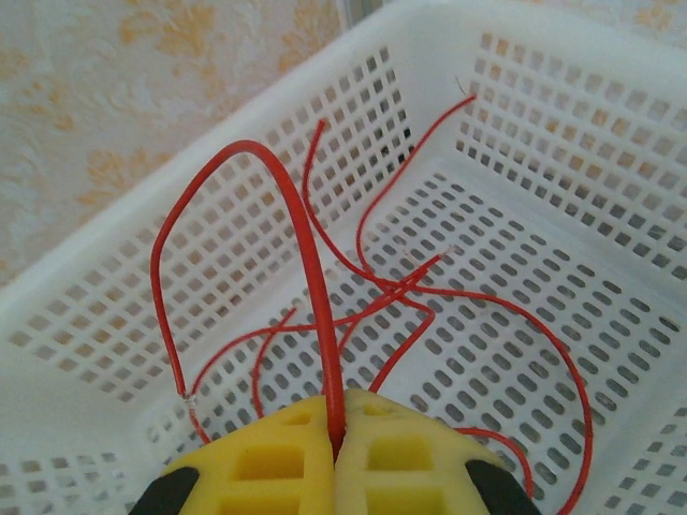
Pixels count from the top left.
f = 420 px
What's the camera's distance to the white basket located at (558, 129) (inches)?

9.1 inches

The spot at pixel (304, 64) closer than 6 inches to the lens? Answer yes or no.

no

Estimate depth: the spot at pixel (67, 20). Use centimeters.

16.5 centimeters

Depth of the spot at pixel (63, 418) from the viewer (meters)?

0.214 meters

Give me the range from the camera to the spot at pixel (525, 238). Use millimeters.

260 millimeters

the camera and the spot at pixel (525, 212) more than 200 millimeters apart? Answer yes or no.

yes

